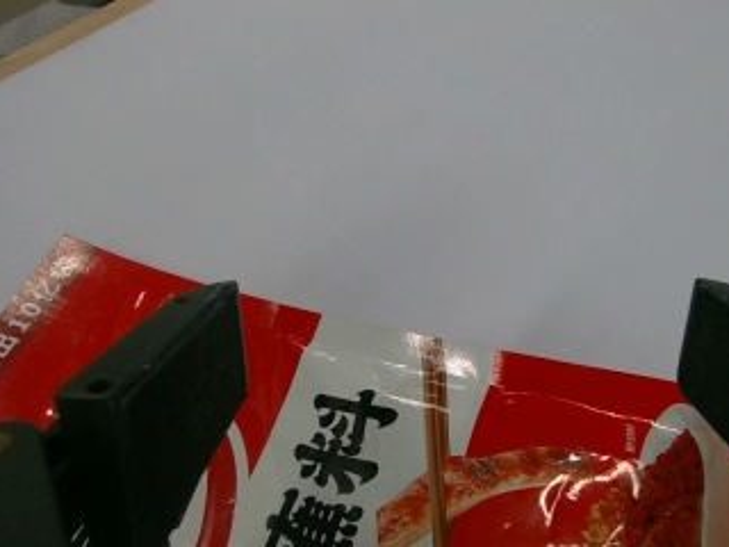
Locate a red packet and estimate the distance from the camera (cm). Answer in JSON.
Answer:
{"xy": [381, 434], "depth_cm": 13.0}

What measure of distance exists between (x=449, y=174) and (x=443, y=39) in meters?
0.095

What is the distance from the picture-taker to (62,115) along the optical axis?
0.922ft

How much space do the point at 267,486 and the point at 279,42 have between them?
234 mm

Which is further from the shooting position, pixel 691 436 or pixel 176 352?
pixel 691 436

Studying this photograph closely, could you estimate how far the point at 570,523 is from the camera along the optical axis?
0.339ft

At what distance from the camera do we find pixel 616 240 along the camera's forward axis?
0.159m

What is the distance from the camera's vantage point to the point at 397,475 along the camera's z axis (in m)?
0.122

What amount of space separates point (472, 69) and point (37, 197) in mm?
211

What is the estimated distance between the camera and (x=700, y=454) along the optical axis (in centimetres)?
10.9

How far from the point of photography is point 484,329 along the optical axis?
0.497 ft

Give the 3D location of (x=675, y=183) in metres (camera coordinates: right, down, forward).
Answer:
(0.111, -0.032, 0.166)

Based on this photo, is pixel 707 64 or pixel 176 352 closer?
pixel 176 352

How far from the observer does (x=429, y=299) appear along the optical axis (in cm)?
16.2

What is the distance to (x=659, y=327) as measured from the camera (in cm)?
13.9

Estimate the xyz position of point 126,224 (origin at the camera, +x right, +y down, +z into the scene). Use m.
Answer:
(-0.100, -0.021, 0.218)

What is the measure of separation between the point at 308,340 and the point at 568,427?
8.1 cm

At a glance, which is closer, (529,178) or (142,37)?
(529,178)
